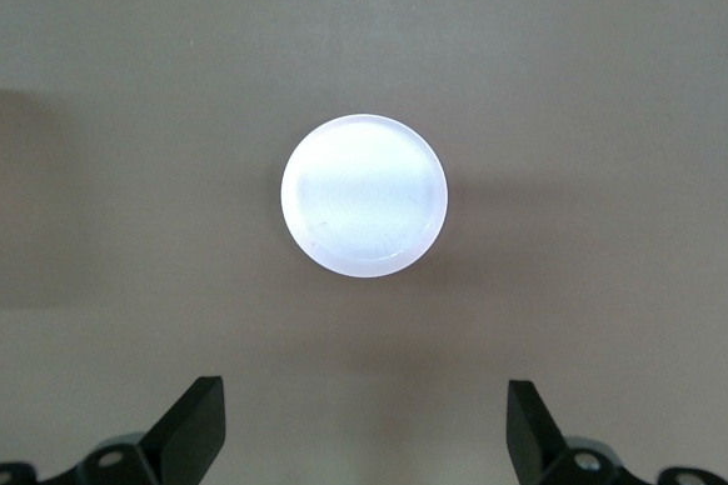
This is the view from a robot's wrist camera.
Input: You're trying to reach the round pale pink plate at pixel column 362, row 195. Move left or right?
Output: Left.
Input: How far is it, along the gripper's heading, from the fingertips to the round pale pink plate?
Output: 39.7 centimetres.
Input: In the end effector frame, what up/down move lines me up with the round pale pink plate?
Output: 3.7 centimetres up.
